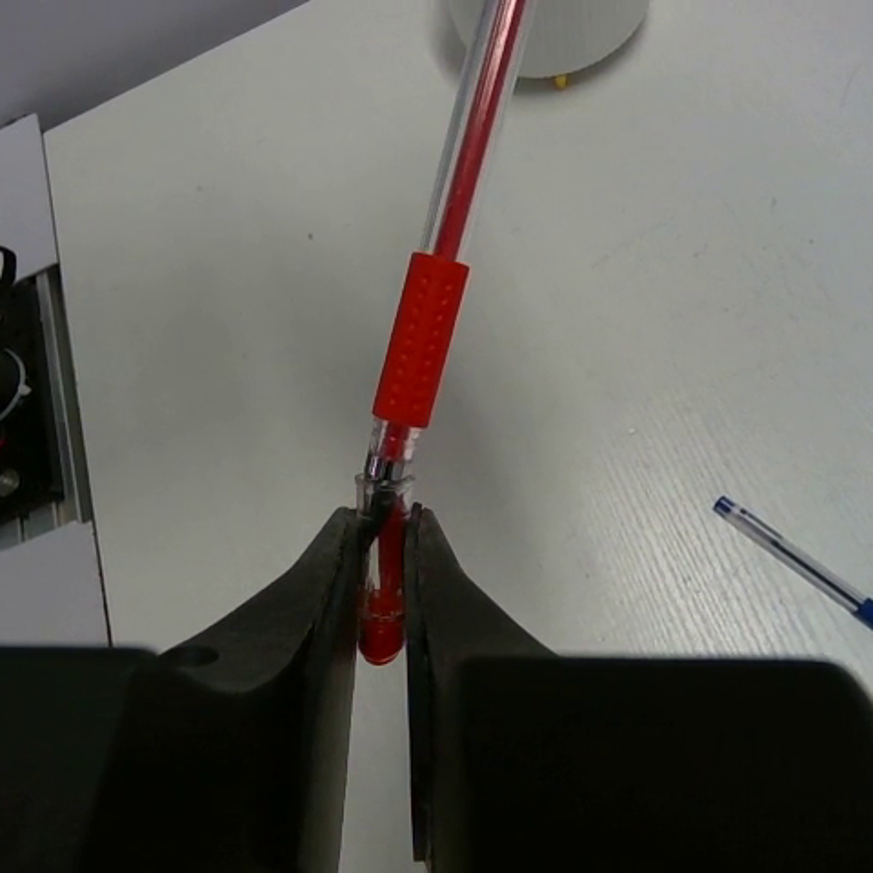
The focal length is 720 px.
Weighing the red grip at pixel <435, 282> against the blue pen for camera distance, the nearer is the red grip.
Taking its longest dimension, the red grip at pixel <435, 282> measures about 2.8 centimeters.
